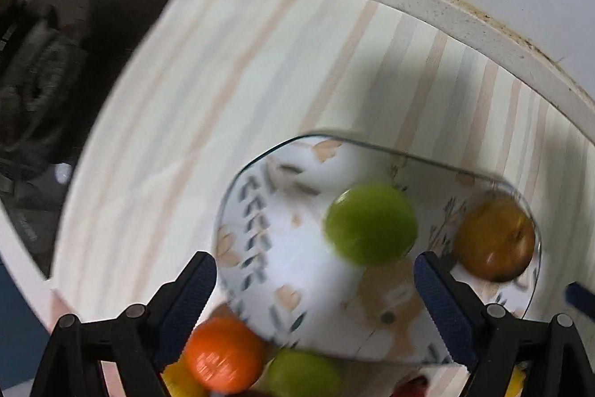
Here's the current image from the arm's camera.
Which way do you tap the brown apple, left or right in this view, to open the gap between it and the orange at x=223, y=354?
right

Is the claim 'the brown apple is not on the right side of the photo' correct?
no

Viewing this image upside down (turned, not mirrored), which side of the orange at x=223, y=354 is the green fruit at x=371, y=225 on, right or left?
left

